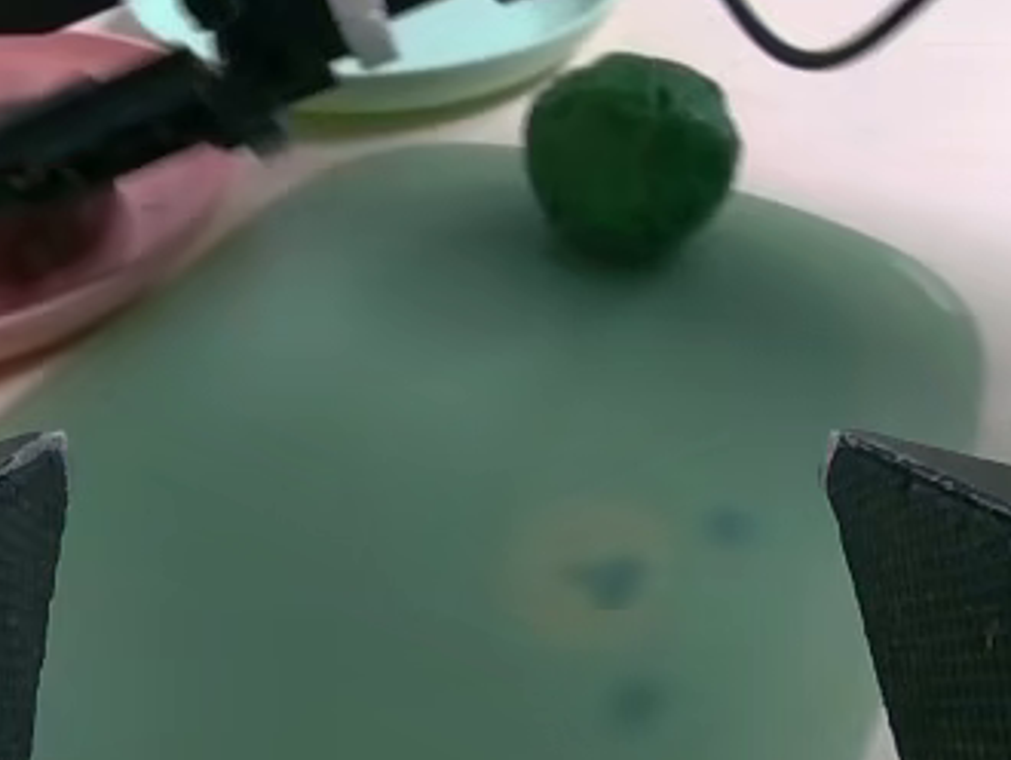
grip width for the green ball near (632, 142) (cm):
5.5
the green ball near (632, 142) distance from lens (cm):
31.7
